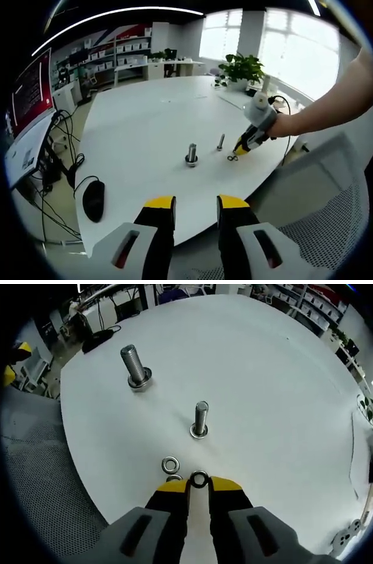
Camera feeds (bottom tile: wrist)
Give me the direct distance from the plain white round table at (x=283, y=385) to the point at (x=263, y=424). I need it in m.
0.095 m

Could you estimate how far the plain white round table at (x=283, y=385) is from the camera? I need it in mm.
167 mm

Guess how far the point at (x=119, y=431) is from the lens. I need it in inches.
5.9 in

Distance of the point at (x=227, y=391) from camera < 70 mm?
No

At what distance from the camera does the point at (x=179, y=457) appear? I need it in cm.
13.6 cm

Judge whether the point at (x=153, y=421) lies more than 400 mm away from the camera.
No

